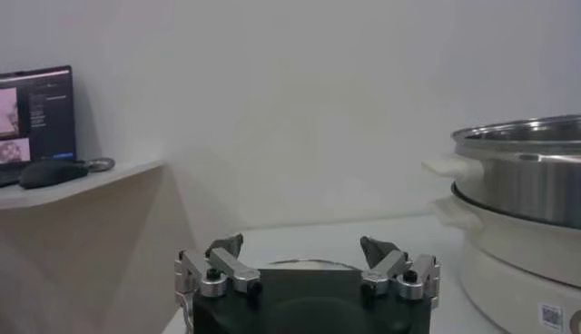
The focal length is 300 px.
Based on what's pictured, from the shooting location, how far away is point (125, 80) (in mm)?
760

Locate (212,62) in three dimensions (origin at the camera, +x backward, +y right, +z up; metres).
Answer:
(-0.724, -0.196, 0.262)

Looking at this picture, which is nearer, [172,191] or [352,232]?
[352,232]

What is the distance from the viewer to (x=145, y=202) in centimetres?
80.6

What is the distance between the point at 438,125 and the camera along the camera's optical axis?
68.3 centimetres

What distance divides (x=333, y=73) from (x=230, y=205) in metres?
0.417

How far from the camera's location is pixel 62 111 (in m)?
0.758

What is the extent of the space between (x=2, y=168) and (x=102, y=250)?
0.323 m

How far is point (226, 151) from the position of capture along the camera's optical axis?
755 millimetres

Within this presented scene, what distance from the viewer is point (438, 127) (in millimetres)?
683

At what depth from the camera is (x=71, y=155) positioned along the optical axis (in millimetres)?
752

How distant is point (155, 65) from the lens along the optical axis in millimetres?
744

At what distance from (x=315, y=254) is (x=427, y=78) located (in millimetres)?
460

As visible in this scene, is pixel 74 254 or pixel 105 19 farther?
pixel 74 254

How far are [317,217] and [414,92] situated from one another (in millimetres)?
374

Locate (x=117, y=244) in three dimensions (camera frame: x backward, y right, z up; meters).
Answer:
(-0.836, -0.497, -0.211)

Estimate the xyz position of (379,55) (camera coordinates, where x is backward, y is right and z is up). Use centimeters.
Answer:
(-67.3, 19.6, 25.8)

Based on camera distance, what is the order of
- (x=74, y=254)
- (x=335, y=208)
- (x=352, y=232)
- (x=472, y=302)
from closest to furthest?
(x=472, y=302), (x=352, y=232), (x=335, y=208), (x=74, y=254)

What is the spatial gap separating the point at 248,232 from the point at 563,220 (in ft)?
2.023

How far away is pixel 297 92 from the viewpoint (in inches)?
27.90

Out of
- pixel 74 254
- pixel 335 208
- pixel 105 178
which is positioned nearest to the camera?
pixel 105 178

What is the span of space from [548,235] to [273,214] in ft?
1.889

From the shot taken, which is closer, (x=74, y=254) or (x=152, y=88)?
(x=152, y=88)
